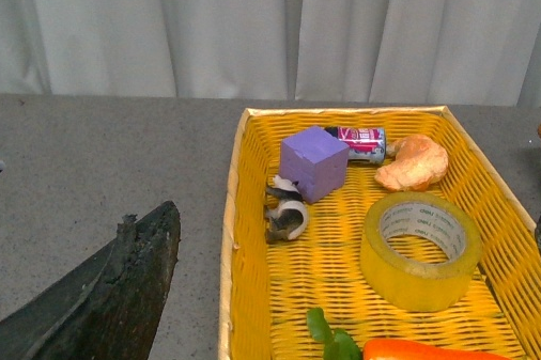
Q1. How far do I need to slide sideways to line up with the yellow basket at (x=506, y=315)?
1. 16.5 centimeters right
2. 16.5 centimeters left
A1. 1

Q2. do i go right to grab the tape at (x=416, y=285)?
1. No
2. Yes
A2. 2

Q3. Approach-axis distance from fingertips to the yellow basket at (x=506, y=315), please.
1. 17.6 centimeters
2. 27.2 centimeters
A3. 1

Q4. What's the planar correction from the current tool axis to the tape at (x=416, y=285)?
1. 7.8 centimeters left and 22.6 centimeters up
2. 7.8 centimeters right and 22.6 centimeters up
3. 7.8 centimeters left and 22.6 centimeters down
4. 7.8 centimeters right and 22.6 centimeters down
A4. 4

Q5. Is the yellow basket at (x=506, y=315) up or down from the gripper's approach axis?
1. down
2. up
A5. 1

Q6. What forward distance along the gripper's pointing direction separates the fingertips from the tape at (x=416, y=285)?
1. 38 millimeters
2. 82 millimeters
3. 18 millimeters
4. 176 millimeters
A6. 4

